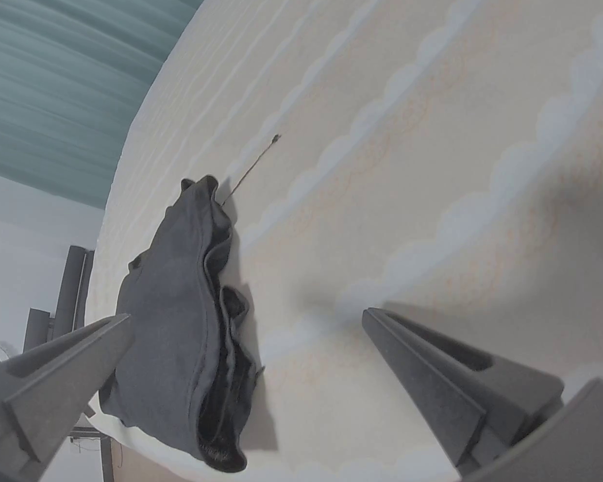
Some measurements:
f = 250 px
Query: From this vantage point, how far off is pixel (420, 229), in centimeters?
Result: 10.4 centimeters
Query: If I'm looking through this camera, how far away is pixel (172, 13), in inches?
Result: 35.8 inches
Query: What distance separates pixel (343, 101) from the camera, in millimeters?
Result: 143 millimeters
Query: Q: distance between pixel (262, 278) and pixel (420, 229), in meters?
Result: 0.096 meters
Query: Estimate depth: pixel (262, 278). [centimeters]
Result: 16.0 centimeters
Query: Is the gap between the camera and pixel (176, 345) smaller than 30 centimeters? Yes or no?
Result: Yes
